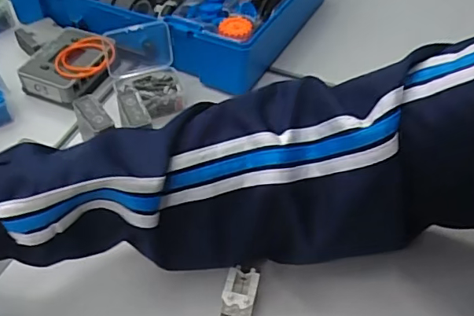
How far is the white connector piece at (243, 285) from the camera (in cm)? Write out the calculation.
Edge pixels: (241, 267), (241, 308)
True size ≈ 3.3 cm
Size in pixels = 308 − 267 = 41 px
Focal length ≈ 490 px
Distance = focal length × true size ÷ size in pixels = 490 × 3.3 ÷ 41 = 39.4 cm
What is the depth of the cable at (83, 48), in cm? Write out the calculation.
Edge pixels: (54, 66), (115, 50)
True size ≈ 7.4 cm
Size in pixels = √((115 − 54)² + (66 − 50)²) = 63 px
Distance = focal length × true size ÷ size in pixels = 490 × 7.4 ÷ 63 = 57.6 cm
